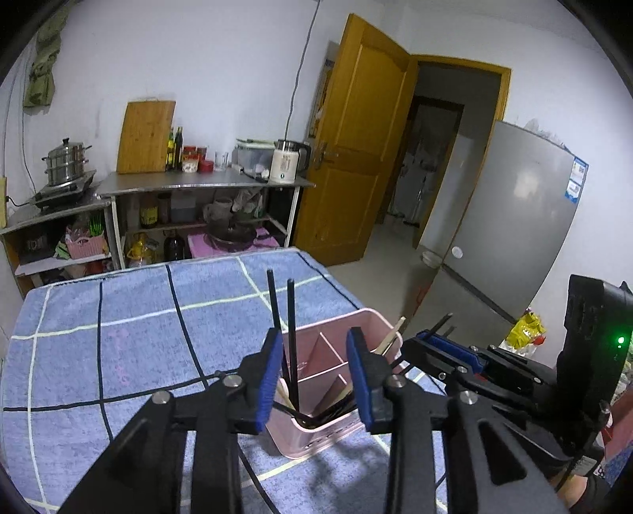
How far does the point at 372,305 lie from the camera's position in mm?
1734

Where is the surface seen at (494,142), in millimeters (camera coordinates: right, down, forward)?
(793, -565, 728)

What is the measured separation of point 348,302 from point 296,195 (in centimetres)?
101.0

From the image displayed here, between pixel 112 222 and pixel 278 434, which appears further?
pixel 112 222

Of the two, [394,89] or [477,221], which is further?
[394,89]

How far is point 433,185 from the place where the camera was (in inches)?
136.14

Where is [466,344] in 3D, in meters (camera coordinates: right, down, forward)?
(0.765, 0.366, 1.005)

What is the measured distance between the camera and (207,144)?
4.214 ft

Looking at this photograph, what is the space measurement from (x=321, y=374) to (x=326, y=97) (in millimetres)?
1497

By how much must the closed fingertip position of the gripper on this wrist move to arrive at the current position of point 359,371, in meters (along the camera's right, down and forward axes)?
(0.018, 0.004, -0.044)

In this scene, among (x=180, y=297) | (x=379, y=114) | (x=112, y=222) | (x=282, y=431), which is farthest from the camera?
(x=379, y=114)

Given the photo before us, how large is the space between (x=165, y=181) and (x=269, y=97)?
90.5 centimetres

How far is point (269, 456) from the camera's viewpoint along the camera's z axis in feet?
0.753

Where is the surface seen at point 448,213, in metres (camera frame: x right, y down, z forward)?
(1.635, -0.700, 2.554)

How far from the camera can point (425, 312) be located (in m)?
1.196

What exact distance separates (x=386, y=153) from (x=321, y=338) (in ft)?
6.100

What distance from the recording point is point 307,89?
55.26 inches

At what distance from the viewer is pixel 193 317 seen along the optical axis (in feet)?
1.269

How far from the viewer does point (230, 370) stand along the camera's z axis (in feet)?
1.047

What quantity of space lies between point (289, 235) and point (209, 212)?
1.766 ft

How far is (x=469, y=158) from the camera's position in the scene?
213.3 centimetres

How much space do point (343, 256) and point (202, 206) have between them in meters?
1.229

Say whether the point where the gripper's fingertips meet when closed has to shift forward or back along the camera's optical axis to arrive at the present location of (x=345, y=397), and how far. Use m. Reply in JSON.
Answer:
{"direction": "forward", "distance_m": 0.090}

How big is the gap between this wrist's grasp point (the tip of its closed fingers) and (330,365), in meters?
0.143

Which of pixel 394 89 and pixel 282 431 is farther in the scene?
pixel 394 89

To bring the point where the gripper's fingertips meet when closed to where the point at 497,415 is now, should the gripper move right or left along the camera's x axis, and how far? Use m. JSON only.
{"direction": "right", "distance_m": 0.059}

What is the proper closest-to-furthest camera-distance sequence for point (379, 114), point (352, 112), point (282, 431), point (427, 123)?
point (282, 431)
point (352, 112)
point (379, 114)
point (427, 123)
